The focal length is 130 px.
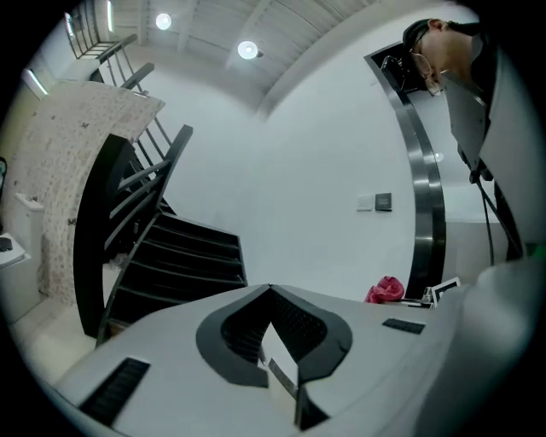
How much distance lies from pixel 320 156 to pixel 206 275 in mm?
1564

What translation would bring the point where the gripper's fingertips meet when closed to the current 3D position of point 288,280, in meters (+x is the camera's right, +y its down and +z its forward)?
(0.095, 0.422, 0.753)

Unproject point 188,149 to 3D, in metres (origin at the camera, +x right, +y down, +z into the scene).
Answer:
(-1.789, -1.343, 2.211)

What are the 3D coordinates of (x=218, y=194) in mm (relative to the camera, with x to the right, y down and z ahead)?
(-1173, -428, 2573)

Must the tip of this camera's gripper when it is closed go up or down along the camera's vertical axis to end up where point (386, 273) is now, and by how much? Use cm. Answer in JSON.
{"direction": "down", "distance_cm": 19.4}

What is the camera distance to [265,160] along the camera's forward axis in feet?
6.278

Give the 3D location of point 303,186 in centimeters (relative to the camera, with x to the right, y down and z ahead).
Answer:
(24.2, -23.5, 105.4)

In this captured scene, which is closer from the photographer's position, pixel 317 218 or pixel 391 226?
pixel 391 226

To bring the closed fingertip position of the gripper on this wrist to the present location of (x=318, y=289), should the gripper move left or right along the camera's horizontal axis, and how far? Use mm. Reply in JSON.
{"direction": "right", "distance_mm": 244}

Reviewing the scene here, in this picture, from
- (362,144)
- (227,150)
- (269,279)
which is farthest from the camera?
(227,150)

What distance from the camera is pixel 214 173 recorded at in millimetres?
2523

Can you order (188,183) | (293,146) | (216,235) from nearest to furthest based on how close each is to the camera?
1. (293,146)
2. (216,235)
3. (188,183)

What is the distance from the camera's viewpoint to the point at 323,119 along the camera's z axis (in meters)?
1.074

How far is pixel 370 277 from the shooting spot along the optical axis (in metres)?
0.459

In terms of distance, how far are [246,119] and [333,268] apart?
3741 millimetres

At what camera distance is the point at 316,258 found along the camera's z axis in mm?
737

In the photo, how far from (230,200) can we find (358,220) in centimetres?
251.3

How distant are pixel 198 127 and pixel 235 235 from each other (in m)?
2.510

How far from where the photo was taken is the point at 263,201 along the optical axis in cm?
157.2

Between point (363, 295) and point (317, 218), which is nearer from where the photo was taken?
point (363, 295)

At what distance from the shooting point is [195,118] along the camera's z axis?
2.216 m

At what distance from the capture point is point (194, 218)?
236.2cm

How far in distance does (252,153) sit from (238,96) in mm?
1993

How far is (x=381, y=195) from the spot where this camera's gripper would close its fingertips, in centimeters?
67.5

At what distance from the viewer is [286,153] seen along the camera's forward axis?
1.474 m

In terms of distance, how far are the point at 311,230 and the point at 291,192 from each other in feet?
1.506

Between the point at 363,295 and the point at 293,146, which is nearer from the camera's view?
the point at 363,295
